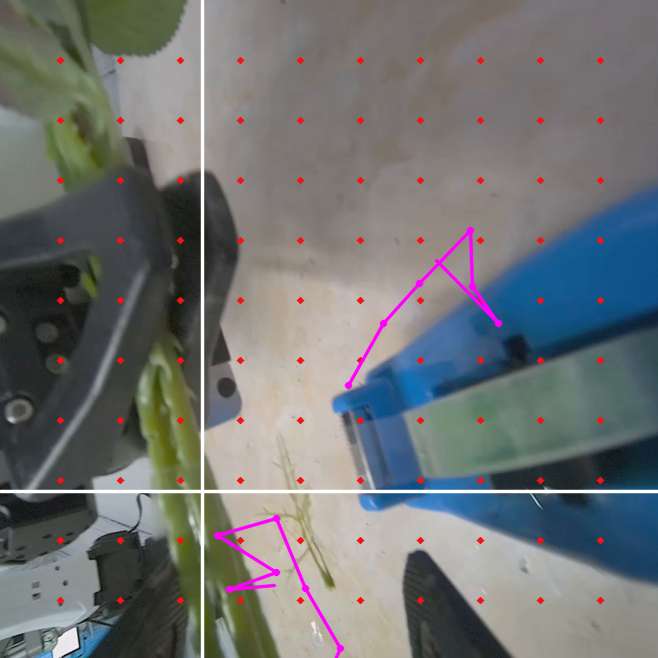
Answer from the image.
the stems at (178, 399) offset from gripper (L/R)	Left by 2.6 cm.
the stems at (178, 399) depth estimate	7.9 cm.
